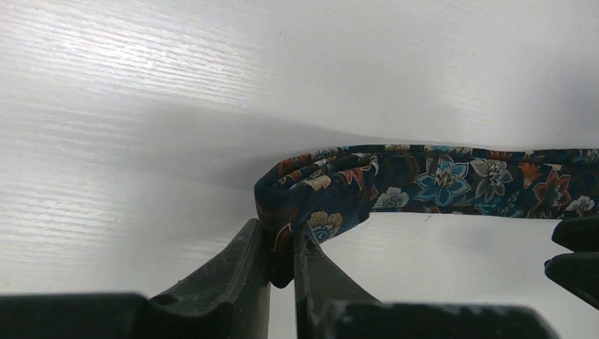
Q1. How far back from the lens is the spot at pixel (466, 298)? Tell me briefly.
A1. 27.0cm, roughly.

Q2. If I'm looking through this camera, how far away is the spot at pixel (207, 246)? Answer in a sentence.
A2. I'd estimate 20.4cm.

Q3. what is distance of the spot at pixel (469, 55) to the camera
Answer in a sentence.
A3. The spot at pixel (469, 55) sits about 23.7cm away.

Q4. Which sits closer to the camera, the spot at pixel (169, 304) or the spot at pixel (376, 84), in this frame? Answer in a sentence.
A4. The spot at pixel (169, 304) is the nearer one.

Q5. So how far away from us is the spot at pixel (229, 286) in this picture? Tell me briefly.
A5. Somewhere near 8.2cm.

